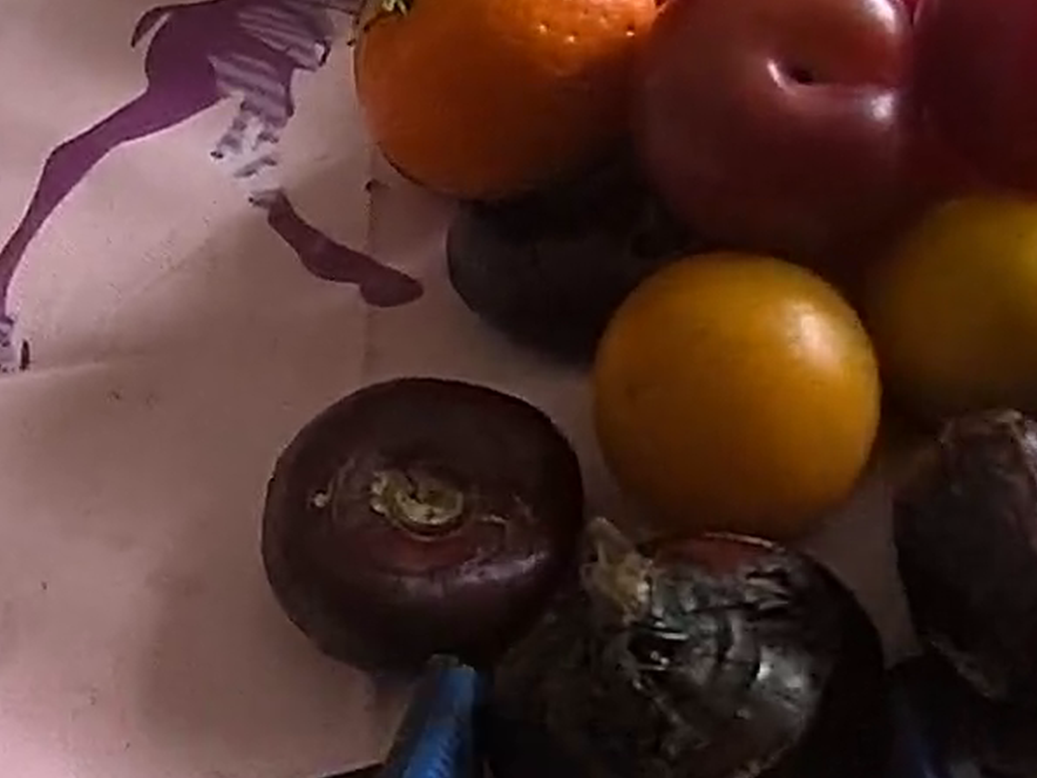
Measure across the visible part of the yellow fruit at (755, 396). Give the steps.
Real size ~ 3.4 cm
Endpoints: (594, 381), (878, 408)
Size in the image = sqrt((878 - 594)**2 + (408 - 381)**2) = 285 px
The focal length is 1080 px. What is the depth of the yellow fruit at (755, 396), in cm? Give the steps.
Depth = focal length * real size / size in the image = 1080 * 3.4 / 285 = 12.9 cm
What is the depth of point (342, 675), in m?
0.132
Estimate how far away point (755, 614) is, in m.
0.105
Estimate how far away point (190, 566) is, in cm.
14.4
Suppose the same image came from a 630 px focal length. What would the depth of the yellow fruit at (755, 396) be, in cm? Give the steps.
Depth = focal length * real size / size in the image = 630 * 3.4 / 285 = 7.5 cm
